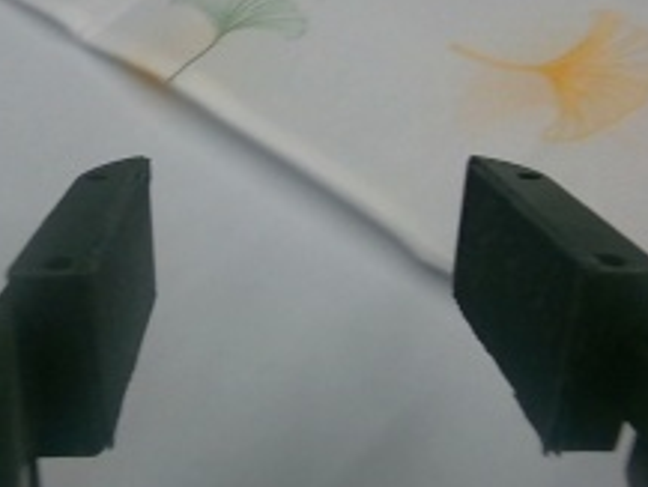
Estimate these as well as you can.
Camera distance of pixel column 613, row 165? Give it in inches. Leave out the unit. 7.7
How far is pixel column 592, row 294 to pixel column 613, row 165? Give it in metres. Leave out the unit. 0.130
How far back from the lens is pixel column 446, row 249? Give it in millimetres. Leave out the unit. 180
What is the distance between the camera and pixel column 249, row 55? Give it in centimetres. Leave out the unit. 22.9
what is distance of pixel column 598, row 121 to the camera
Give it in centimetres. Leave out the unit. 20.6
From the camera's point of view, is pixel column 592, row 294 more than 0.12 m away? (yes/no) No
